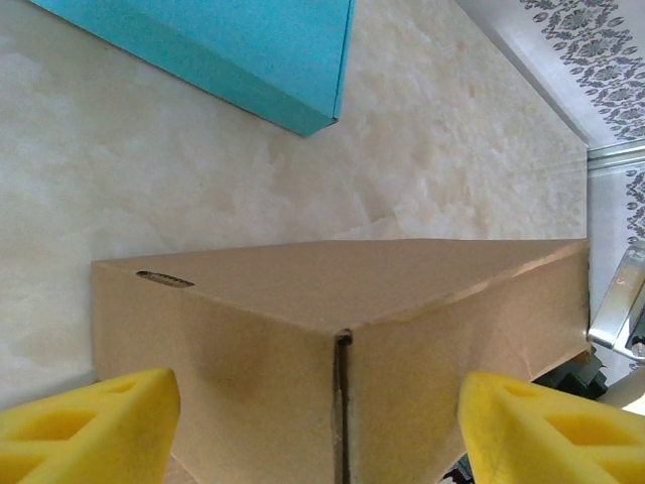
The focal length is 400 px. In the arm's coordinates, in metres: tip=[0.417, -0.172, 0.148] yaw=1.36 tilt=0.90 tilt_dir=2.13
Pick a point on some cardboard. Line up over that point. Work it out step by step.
Cardboard: at (320, 357)
Going straight down, the gripper lands at: (319, 390)
Error right in the image ~ -0.015 m
Error up in the image ~ 0.011 m
Image right, in the arm's axes = (cos(yaw), sin(yaw)) = (cos(1.36), sin(1.36)) = (0.209, 0.978)
Image up, in the arm's axes = (-sin(yaw), cos(yaw)) = (-0.978, 0.209)
Move = error right * image right + error up * image up = -0.015 * (0.209, 0.978) + 0.011 * (-0.978, 0.209) = (-0.014, -0.012) m
Goal = tip + move = (0.417, -0.172) + (-0.014, -0.012) = (0.403, -0.184) m
Length of the move = sqrt((-0.014)**2 + (-0.012)**2) = 0.018 m
Already lined up (within 0.02 m)? 0.018 < 0.02, so yes
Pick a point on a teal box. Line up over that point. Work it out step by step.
Teal box: at (272, 55)
Going straight down, the gripper lands at: (319, 390)
Error right in the image ~ 0.050 m (as if seen from straight overhead; perspective puts the point's pixel left of the landing spot)
Error up in the image ~ 0.152 m
Image right, in the arm's axes = (cos(yaw), sin(yaw)) = (cos(1.36), sin(1.36)) = (0.209, 0.978)
Image up, in the arm's axes = (-sin(yaw), cos(yaw)) = (-0.978, 0.209)
Move = error right * image right + error up * image up = 0.050 * (0.209, 0.978) + 0.152 * (-0.978, 0.209) = (-0.138, 0.081) m
Goal = tip + move = (0.417, -0.172) + (-0.138, 0.081) = (0.279, -0.091) m
Length of the move = sqrt((-0.138)**2 + 0.081**2) = 0.160 m
Already lined up (within 0.02 m)? 0.160 >= 0.02, so no
